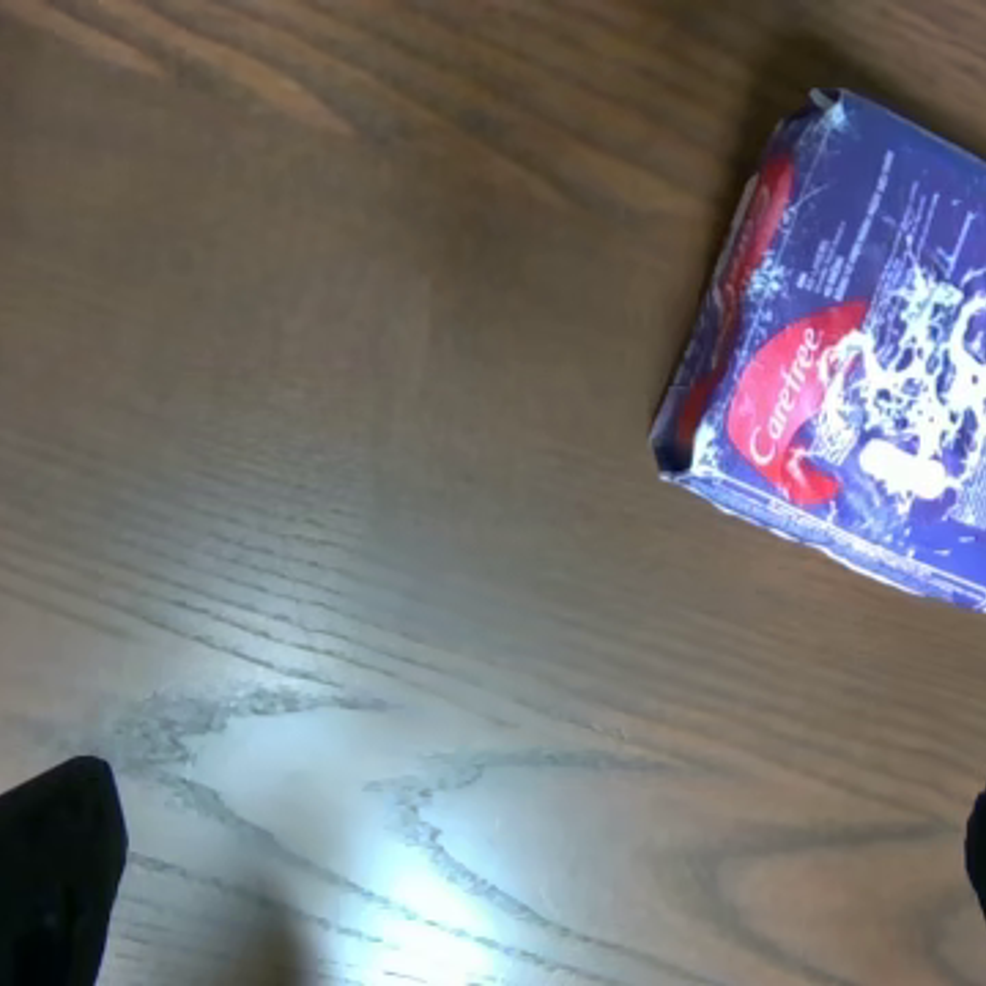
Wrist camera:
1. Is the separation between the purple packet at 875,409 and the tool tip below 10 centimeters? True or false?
false
